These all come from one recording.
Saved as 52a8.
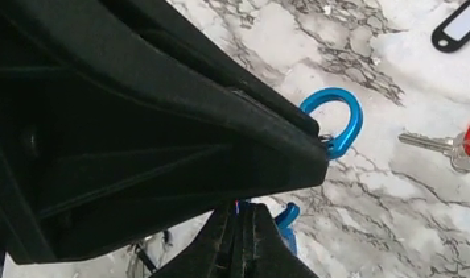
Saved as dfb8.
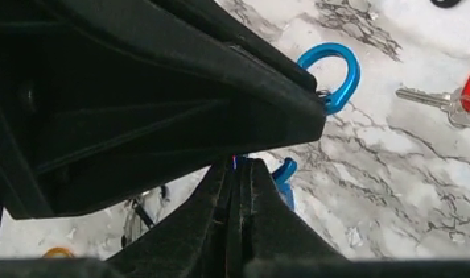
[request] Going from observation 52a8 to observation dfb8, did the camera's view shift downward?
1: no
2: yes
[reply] 2: yes
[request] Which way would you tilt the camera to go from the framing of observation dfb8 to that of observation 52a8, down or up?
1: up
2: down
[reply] 1: up
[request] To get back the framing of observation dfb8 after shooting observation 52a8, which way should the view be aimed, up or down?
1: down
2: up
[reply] 1: down
